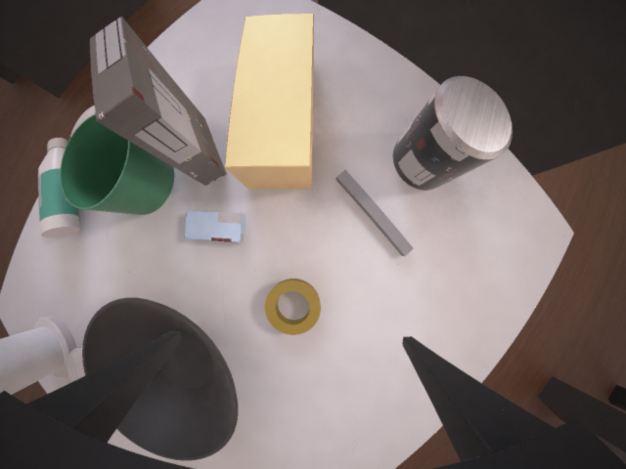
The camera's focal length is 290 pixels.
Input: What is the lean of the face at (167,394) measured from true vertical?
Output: 35 degrees
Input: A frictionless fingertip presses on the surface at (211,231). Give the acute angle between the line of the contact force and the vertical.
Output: 0 degrees
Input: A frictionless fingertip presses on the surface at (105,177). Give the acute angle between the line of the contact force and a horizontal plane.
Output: 3 degrees
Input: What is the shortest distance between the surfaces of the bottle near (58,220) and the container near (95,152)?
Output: 59 mm
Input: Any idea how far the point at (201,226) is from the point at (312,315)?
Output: 136 mm
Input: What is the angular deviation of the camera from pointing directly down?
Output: 3 degrees
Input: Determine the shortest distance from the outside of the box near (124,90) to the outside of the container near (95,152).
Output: 22 mm
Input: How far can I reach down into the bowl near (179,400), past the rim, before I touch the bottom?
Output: 76 mm
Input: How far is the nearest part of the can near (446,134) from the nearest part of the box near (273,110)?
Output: 83 mm
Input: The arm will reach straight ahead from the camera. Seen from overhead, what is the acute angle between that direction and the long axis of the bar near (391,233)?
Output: 39 degrees
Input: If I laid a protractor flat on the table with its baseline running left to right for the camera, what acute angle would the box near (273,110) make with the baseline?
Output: 89 degrees
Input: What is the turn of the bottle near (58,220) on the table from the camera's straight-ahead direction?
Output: 12 degrees
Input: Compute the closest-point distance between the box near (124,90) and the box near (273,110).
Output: 23 mm
